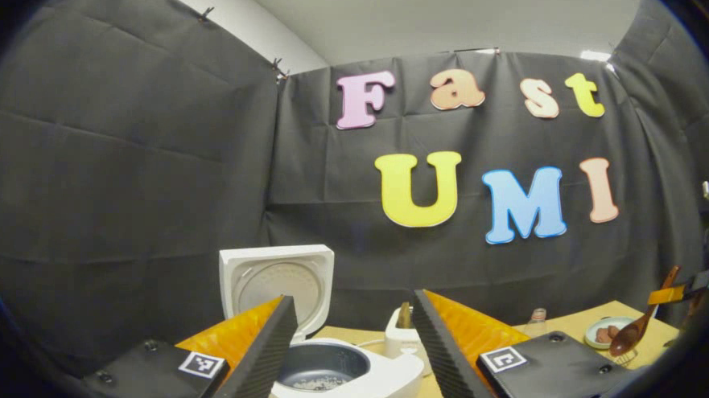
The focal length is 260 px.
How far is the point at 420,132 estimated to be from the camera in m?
1.029

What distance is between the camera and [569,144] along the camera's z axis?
2.570ft

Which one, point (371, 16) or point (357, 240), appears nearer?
point (357, 240)

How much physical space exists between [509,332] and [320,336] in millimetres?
964

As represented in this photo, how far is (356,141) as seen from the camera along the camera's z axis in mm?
1125

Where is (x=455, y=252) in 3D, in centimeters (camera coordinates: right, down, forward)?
(37.6, 23.2, 88.8)

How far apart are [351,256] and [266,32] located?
8.316 ft

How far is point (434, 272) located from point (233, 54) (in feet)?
4.791

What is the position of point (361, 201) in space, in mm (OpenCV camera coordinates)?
(30, 12, 1050)

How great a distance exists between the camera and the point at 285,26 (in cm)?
223.7

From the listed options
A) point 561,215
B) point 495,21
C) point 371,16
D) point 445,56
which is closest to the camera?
point 561,215

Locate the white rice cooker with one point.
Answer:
(351,394)

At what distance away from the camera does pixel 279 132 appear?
128.7cm

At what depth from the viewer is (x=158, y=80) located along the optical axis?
0.621m

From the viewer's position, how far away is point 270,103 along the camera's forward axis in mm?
1292

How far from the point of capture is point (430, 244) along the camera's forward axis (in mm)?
926

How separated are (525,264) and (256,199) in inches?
46.78
